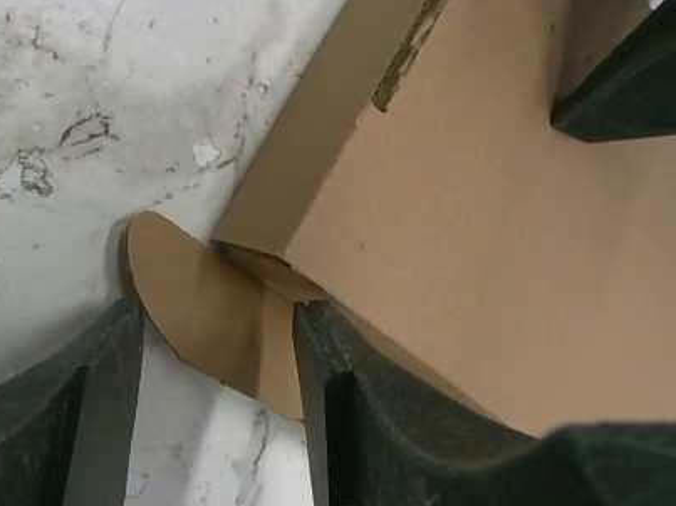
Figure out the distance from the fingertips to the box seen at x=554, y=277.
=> 3.9 inches
